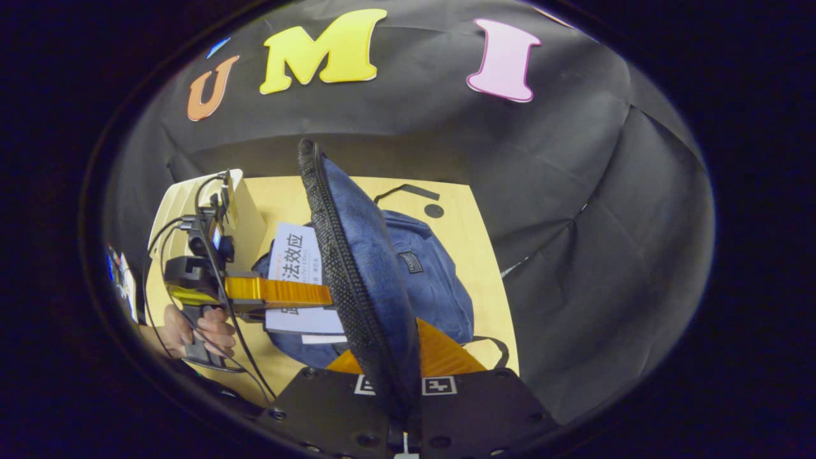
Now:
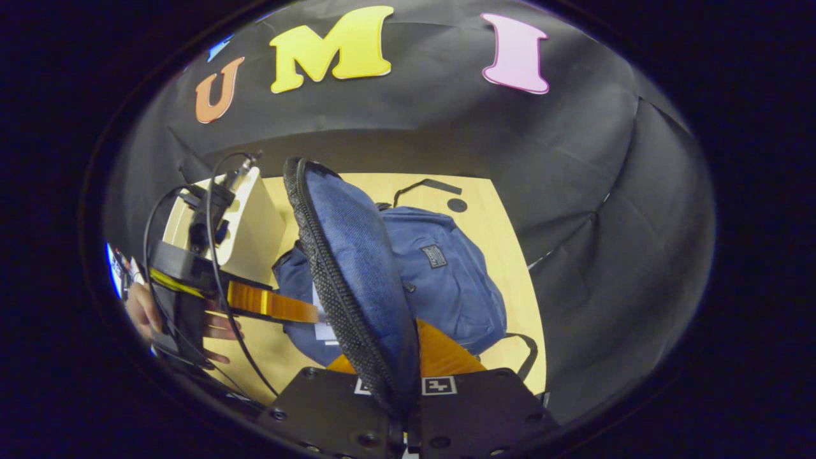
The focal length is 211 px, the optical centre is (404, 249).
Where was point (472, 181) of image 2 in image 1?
[450, 187]
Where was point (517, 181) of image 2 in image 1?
[496, 188]
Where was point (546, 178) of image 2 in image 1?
[524, 185]
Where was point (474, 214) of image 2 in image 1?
[450, 220]
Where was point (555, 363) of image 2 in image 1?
[533, 365]
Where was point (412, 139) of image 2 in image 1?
[393, 144]
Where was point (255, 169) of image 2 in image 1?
[238, 171]
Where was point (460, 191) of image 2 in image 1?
[438, 197]
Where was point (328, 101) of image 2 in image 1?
[314, 104]
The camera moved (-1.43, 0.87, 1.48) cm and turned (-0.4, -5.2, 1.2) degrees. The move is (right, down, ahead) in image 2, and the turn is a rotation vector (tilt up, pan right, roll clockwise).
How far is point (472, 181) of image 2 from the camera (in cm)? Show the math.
Match in image 1: (450, 187)
Lens distortion: too large to triangulate
Depth ≈ 63.8 cm
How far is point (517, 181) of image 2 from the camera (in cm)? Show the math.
Match in image 1: (496, 188)
Lens distortion: too large to triangulate
Depth ≈ 59.8 cm
